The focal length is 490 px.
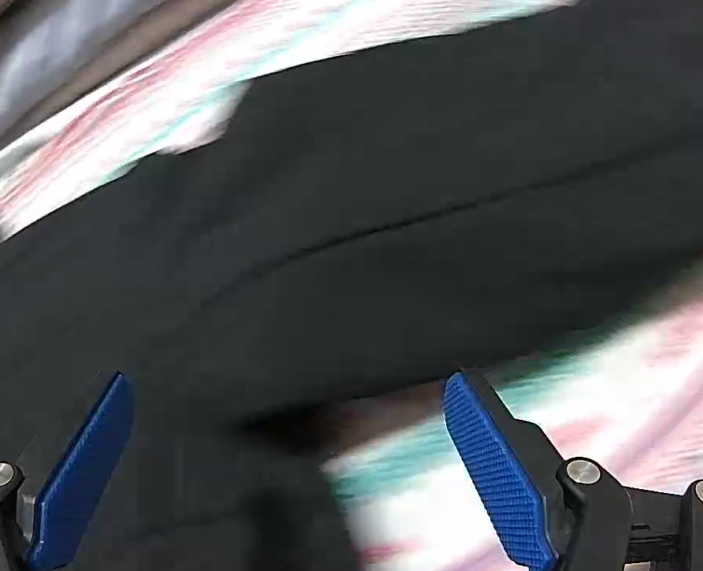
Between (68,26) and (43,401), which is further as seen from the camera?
(68,26)

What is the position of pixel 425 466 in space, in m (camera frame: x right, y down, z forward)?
(0.028, 0.065, 0.167)

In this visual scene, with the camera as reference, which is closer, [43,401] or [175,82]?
[43,401]

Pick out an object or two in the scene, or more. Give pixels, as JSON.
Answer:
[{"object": "jacket", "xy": [525, 167]}]

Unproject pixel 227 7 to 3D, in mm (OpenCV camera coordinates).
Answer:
(-131, -306, 464)

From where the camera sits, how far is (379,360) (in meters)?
0.179

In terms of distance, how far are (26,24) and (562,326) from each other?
23.45 inches

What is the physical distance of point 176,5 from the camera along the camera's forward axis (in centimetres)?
44.1

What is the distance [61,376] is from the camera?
23.4cm

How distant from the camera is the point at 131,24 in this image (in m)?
0.442

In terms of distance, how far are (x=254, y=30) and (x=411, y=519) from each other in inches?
17.06

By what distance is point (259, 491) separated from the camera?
0.165m

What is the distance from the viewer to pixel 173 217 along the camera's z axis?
0.840ft

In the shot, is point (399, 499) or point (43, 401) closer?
point (399, 499)

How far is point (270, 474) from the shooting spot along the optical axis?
0.554ft

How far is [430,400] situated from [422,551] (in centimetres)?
5.7

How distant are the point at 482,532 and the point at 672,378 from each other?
9.1 cm

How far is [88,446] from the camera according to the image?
80mm
